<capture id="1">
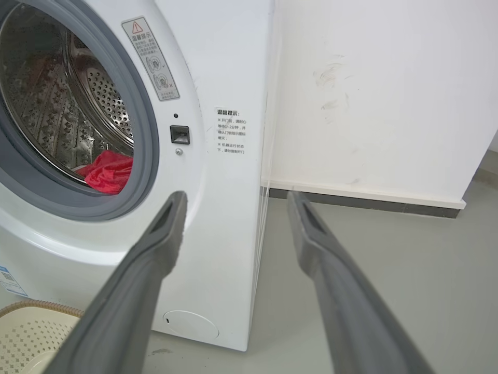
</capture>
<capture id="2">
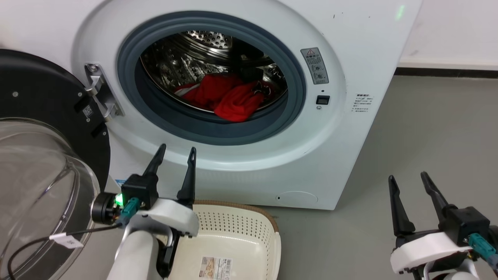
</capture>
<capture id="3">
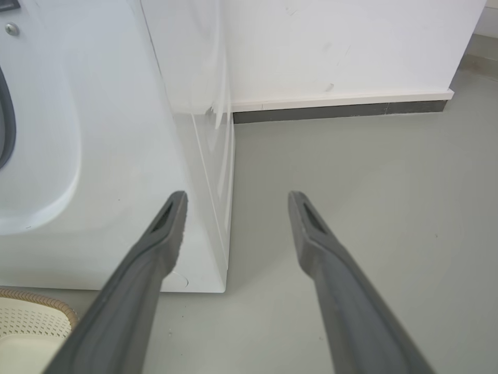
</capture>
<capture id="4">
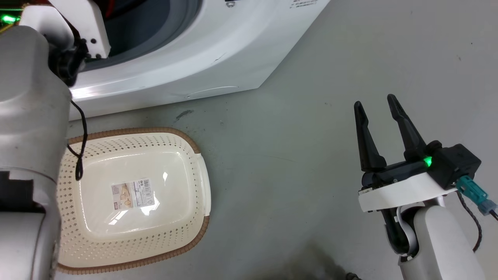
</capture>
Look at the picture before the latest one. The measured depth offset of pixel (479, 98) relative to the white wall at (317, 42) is 18.8 centimeters.
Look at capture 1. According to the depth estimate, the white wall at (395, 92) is 75.6 centimeters from the camera.
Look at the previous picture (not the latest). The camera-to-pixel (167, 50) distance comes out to 18.8 centimeters.
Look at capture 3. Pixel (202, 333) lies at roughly 44.3 centimeters from the camera.
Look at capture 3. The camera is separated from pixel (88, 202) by 26.8 centimeters.
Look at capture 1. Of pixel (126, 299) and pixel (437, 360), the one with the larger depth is pixel (437, 360).
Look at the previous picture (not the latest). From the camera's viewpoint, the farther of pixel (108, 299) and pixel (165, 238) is pixel (165, 238).
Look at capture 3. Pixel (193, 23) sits 28.4 centimeters from the camera.
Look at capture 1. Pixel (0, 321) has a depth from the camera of 42.0 centimeters.
